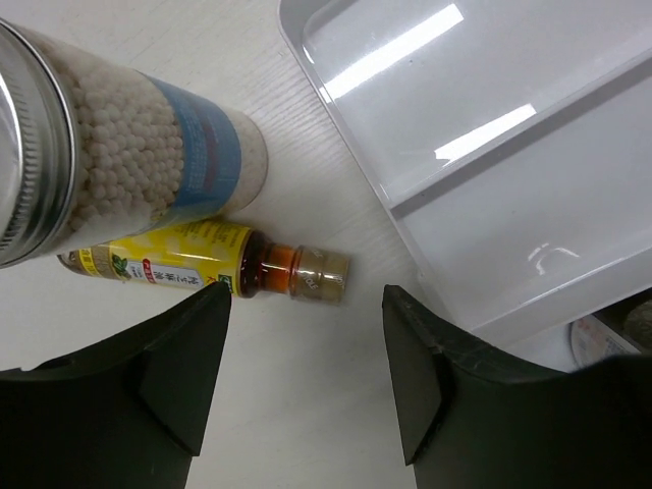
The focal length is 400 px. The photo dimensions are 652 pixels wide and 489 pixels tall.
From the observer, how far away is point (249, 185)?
190mm

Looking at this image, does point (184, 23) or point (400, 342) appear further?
point (184, 23)

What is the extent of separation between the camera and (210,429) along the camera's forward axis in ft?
0.833

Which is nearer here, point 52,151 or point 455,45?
point 52,151

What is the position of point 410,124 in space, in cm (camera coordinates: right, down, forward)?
(4.5, -6.0, 19.5)

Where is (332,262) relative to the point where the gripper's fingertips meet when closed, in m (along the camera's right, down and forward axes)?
(0.012, -0.010, 0.045)

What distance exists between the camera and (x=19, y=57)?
0.074 m

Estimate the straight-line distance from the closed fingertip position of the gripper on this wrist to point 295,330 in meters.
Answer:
0.086

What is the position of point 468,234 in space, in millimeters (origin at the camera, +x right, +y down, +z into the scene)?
(74, -7, 198)

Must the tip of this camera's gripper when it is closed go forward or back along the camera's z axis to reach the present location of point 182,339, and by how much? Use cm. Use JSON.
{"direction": "back", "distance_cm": 4.7}

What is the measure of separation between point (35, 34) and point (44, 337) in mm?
247

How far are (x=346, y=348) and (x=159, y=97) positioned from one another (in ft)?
0.529

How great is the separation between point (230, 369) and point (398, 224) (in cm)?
13.4

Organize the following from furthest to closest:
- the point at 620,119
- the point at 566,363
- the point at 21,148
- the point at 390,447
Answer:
the point at 390,447 > the point at 566,363 > the point at 620,119 > the point at 21,148

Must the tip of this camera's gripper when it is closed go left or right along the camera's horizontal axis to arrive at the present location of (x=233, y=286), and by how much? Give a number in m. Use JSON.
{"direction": "left", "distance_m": 0.036}

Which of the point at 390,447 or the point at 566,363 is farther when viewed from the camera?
the point at 390,447

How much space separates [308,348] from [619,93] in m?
0.196

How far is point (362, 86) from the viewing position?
0.197 m

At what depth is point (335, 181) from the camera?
0.691 feet

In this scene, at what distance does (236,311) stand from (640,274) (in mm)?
203

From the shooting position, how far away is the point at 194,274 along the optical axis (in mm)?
196

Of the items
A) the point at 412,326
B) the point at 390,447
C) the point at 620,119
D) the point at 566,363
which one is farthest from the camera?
the point at 390,447

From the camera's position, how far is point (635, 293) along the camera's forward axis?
0.167 meters

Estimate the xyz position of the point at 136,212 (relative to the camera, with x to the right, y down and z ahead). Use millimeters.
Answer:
(-51, -10, 111)

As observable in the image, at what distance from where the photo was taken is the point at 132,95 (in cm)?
10.4

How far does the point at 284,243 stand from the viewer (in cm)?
22.2

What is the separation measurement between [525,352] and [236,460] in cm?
18.5
